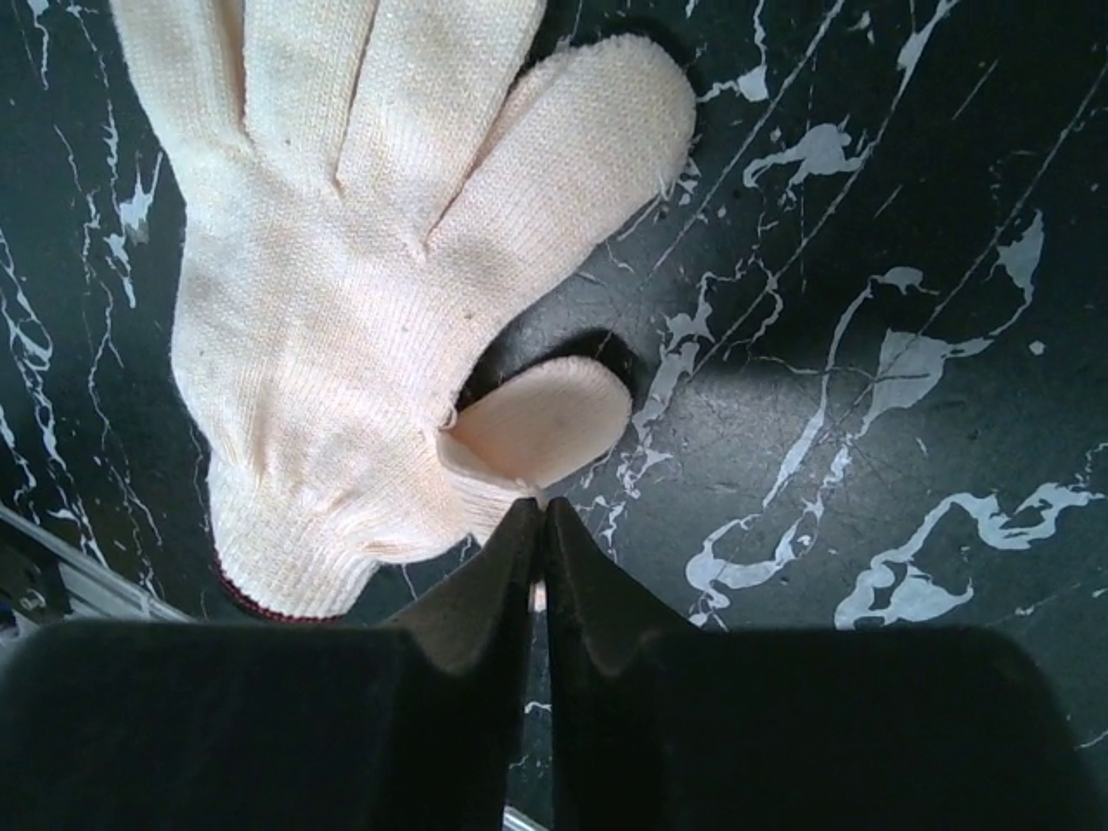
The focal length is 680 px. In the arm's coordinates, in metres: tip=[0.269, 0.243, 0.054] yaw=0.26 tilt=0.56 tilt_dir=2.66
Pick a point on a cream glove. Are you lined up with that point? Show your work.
Cream glove: at (386, 208)
Where the gripper would land: (599, 443)
Error right in the image ≈ -0.050 m
Error up in the image ≈ 0.057 m
Image right, in the arm's axes = (cos(yaw), sin(yaw)) = (cos(0.26), sin(0.26)) = (0.966, 0.257)
Image up, in the arm's axes = (-sin(yaw), cos(yaw)) = (-0.257, 0.966)
Move = error right × image right + error up × image up = -0.050 × (0.966, 0.257) + 0.057 × (-0.257, 0.966) = (-0.063, 0.042) m
Goal = tip + move = (0.269, 0.243) + (-0.063, 0.042) = (0.206, 0.285) m
Distance to move = √((-0.063)² + 0.042²) = 0.076 m
Lined up (within 0.02 m)? 0.076 ≥ 0.02, so no
